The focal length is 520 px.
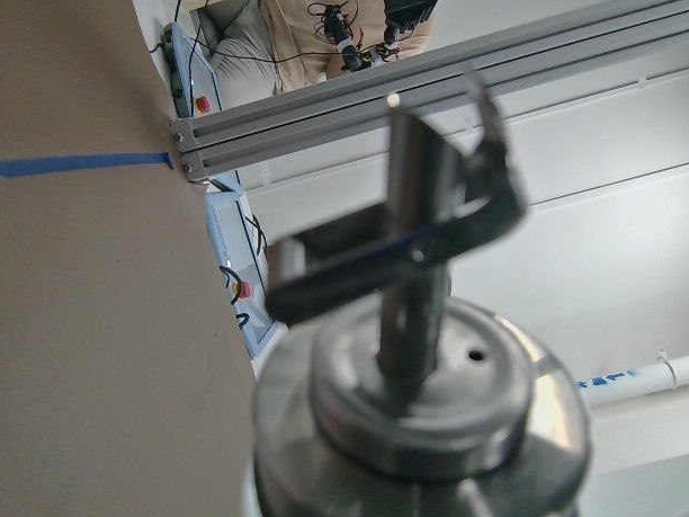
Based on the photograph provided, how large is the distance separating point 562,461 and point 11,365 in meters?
0.250

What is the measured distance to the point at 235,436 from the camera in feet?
1.715

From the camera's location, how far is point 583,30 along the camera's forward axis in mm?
513

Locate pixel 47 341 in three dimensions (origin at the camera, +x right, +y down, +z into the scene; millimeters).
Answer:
(-163, 46, 285)

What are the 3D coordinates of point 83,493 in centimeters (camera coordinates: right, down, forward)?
(-14.2, 12.8, 28.2)

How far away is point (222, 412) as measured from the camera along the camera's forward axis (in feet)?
1.647

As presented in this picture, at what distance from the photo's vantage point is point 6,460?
23.6 cm

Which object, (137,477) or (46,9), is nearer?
(137,477)

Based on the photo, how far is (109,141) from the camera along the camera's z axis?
16.40 inches

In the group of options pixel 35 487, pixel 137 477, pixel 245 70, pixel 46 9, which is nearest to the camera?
pixel 35 487

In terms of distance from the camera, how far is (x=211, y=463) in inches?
17.73

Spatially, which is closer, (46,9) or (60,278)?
(60,278)

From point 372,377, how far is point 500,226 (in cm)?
5.6

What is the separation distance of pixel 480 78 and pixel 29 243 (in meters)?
0.417

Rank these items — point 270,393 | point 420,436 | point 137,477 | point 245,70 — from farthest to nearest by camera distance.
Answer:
point 245,70 > point 137,477 > point 270,393 > point 420,436

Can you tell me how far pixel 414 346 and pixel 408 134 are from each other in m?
0.058

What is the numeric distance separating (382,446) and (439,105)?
0.458 m

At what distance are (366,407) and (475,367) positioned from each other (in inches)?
1.38

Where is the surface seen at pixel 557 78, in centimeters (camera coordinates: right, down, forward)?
(21.4, -18.1, 52.4)

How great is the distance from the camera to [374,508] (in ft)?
0.431

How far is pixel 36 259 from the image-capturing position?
294 mm

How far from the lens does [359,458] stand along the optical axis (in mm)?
140

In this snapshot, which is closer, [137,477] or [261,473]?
[261,473]
